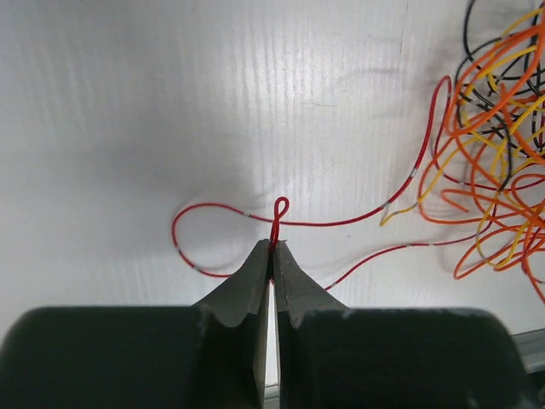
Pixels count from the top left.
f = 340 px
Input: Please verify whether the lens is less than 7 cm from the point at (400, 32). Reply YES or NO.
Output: NO.
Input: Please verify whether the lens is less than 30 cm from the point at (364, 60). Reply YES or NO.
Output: YES.
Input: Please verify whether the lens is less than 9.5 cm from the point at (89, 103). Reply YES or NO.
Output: NO.
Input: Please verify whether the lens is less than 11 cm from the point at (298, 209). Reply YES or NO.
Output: NO.
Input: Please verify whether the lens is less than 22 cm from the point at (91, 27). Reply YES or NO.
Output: YES.
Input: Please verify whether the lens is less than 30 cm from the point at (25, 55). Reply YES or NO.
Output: YES.
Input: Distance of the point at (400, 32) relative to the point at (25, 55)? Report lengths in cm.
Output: 14.3 cm.
